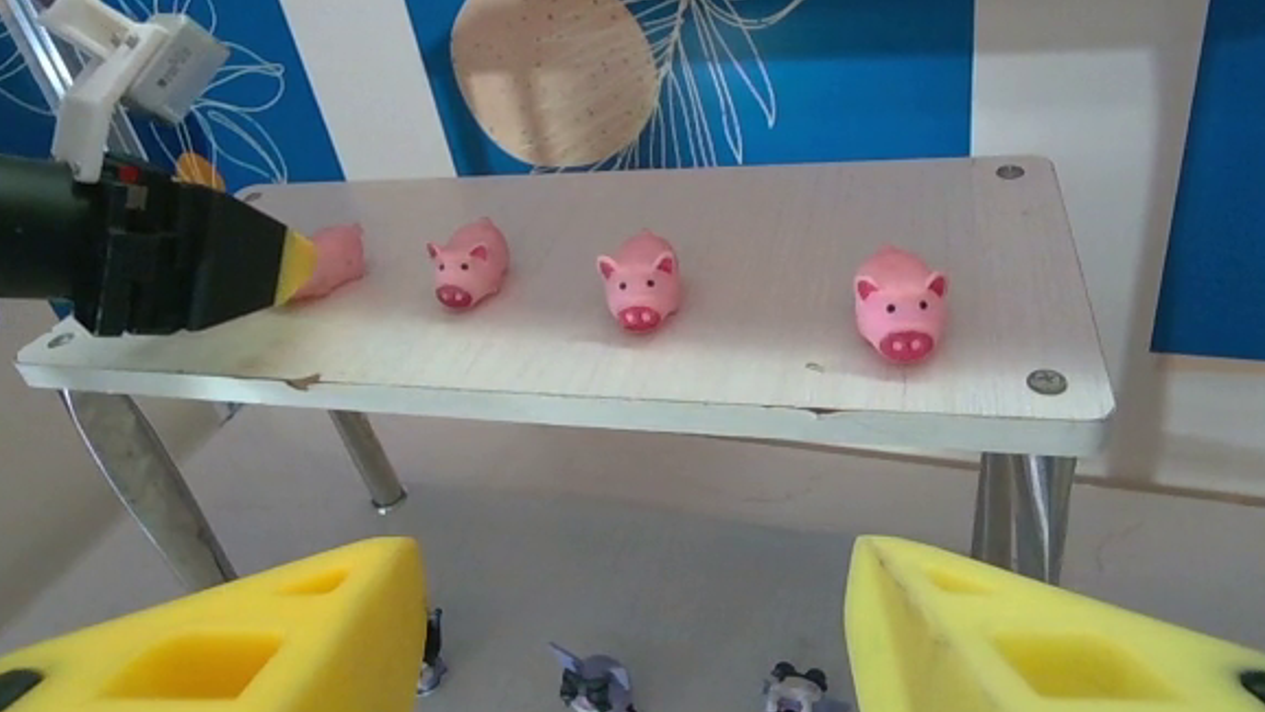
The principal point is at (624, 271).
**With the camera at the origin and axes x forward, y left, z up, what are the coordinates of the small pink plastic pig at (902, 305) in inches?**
(11.9, -3.9, -0.5)

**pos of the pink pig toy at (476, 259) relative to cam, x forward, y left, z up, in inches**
(15.3, 2.6, 0.2)

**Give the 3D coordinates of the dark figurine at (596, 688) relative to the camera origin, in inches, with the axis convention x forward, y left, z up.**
(18.7, 0.6, -9.1)

